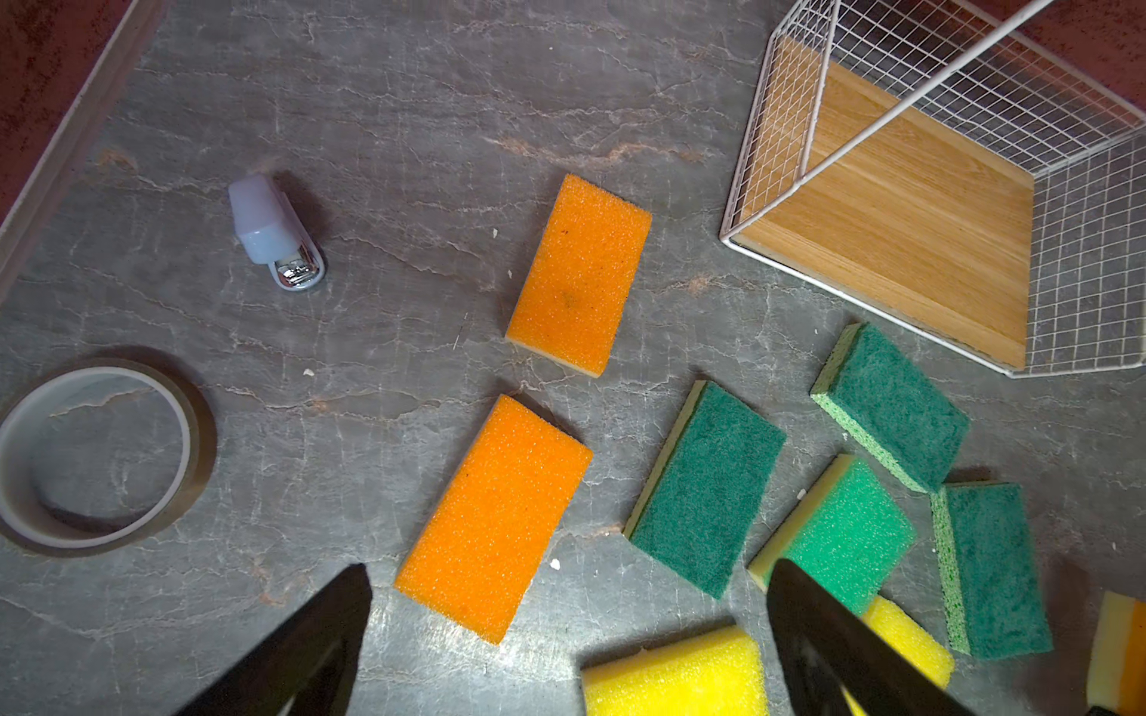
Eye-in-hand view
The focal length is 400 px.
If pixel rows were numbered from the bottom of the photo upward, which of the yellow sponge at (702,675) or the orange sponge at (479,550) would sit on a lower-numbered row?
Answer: The yellow sponge
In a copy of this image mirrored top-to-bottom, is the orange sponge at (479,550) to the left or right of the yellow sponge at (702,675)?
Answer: Left
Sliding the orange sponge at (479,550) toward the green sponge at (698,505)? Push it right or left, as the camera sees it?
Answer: Right
